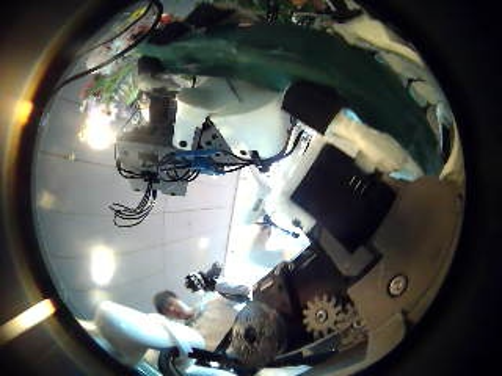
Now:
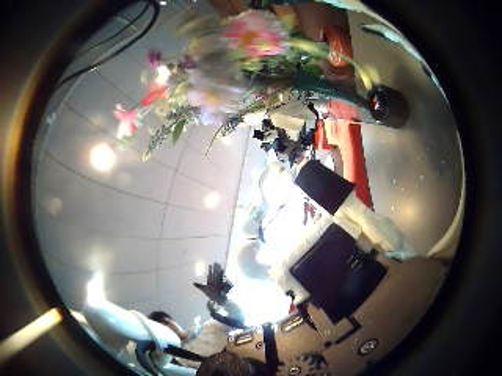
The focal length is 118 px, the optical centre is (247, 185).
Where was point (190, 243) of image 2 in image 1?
[194, 216]
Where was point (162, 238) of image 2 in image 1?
[165, 213]
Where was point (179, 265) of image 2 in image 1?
[183, 239]
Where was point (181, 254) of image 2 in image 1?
[185, 228]
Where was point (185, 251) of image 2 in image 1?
[189, 224]
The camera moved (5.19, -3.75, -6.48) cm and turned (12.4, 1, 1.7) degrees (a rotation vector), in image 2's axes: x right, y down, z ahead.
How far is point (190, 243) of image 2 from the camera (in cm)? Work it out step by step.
Match in image 1: (194, 216)
Lens distortion: too large to triangulate
Depth ~ 188.2 cm
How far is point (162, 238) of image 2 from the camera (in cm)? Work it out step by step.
Match in image 1: (165, 213)
Lens distortion: too large to triangulate
Depth ~ 140.7 cm
